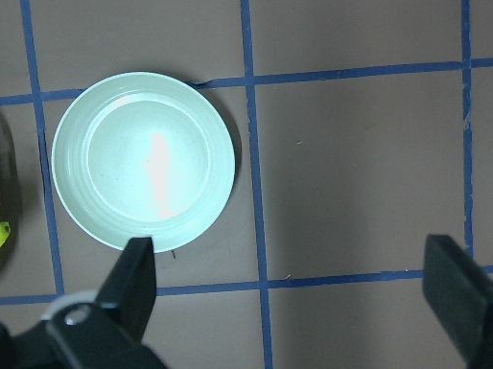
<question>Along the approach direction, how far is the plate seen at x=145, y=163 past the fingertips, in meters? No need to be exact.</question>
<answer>Still 0.33 m.</answer>
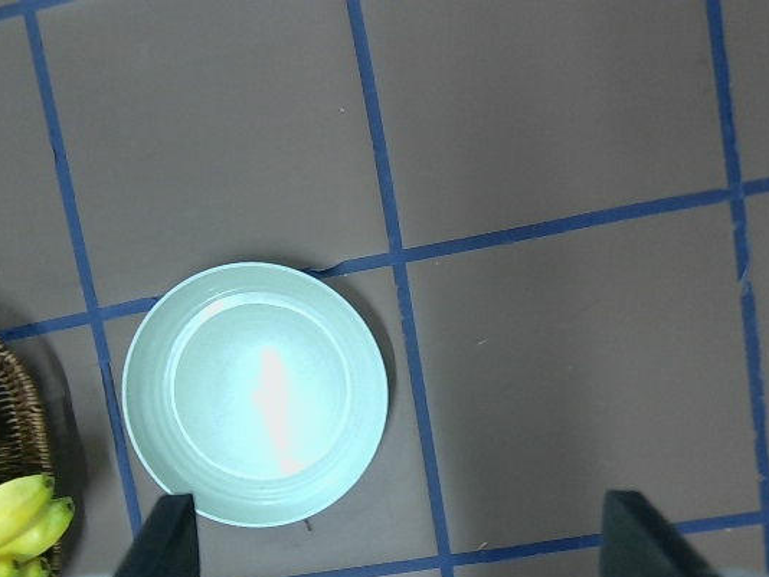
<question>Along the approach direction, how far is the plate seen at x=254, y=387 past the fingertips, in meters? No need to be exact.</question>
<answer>Still 0.35 m.</answer>
